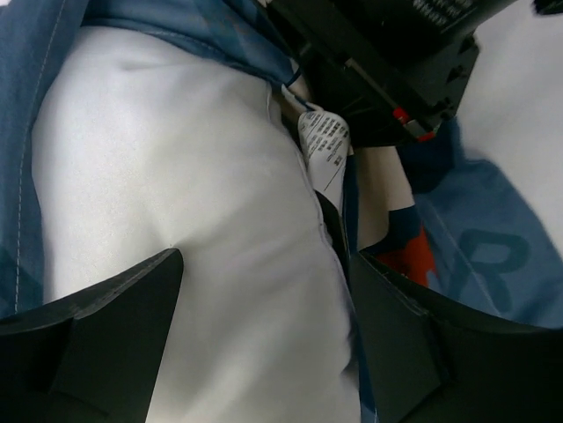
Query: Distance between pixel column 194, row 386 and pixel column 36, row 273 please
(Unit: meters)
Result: About 0.09 meters.
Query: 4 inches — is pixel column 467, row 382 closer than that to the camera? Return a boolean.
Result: True
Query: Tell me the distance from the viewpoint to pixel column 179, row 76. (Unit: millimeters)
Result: About 156 millimeters.
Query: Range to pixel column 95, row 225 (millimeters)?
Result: About 155 millimeters.
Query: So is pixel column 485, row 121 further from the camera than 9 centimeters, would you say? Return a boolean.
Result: True
